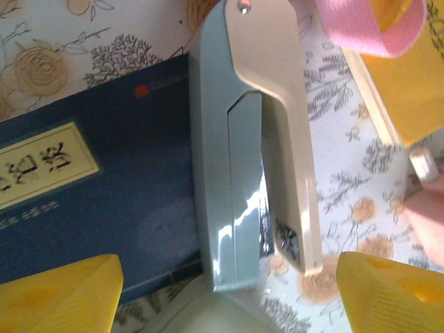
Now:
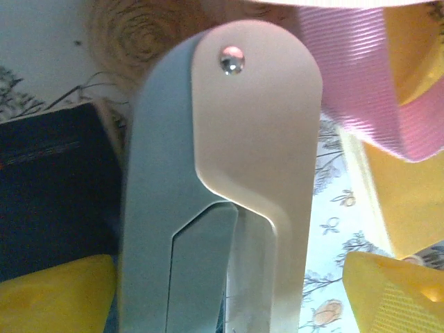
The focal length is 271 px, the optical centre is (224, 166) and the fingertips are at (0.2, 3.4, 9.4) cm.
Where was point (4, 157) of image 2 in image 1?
[150, 86]
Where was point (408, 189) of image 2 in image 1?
[404, 90]
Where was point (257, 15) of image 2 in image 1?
out of view
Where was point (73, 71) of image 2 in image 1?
[179, 39]
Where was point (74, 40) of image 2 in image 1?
[179, 20]
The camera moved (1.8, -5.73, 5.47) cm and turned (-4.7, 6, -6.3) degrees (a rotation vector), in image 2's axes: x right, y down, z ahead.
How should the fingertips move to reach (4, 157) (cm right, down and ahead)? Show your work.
Same point in image 1: (150, 86)
Lens distortion: small
With the camera's turn undone = (150, 86) rotated by (4.7, -6, 6.3) degrees = (127, 48)
Parallax in x = 127 − 4 = 123 px
Pixels from centre = 127 − 224 = -97 px
Depth = (focal length × move right − pixels from centre × move ahead) / parallax = (271 × 1.8 − (-97) × 5.47) / 123 = (487.8 − (-530.59)) / 123 = 1018.39 / 123 = 8.3 cm
Right of the camera = (x − centre x) × depth / focal length = (4 − 224) × 8.3 / 271 = -6.7 cm
Down from the camera = (y − centre y) × depth / focal length = (157 − 166) × 8.3 / 271 = -0.3 cm
From the fingertips = (right, down, depth) − fingertips = (-6.7, -0.3, 8.3) − (0.2, 3.4, 9.4) = (-6.9, -3.7, -1.1) cm
Between the fingers? no
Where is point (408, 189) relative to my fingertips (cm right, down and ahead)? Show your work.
Same point in image 1: (404, 90)
Lens distortion: small
With the camera's turn undone = (404, 90) rotated by (4.7, -6, 6.3) degrees = (377, 89)
Parallax in y = 89 − 189 = -100 px
Pixels from centre = 89 − 166 = -77 px
Depth = (focal length × move down − pixels from centre × move ahead) / parallax = (271 × (-5.73) − (-77) × 5.47) / (-100) = (-1552.83 − (-421.19)) / (-100) = -1131.64 / (-100) = 11.3 cm
Right of the camera = (x − centre x) × depth / focal length = (408 − 224) × 11.3 / 271 = 7.7 cm
Down from the camera = (y − centre y) × depth / focal length = (189 − 166) × 11.3 / 271 = 1.0 cm
From the fingertips = (right, down, depth) − fingertips = (7.7, 1.0, 11.3) − (0.2, 3.4, 9.4) = (7.5, -2.4, 1.9) cm
Between the fingers? no
